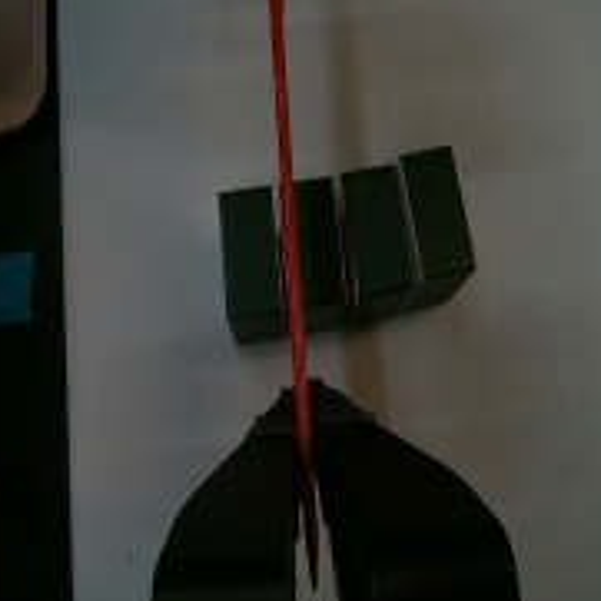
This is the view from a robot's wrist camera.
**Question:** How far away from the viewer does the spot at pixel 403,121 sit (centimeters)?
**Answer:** 22.4 cm.

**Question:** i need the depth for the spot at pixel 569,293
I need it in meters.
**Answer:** 0.205 m.

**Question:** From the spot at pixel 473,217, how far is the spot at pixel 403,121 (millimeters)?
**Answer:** 43 mm.

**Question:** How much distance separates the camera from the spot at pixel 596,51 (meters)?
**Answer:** 0.228 m.

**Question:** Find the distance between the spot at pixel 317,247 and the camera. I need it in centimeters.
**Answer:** 17.6 cm.

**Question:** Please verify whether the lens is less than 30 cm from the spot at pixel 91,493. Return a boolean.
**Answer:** True

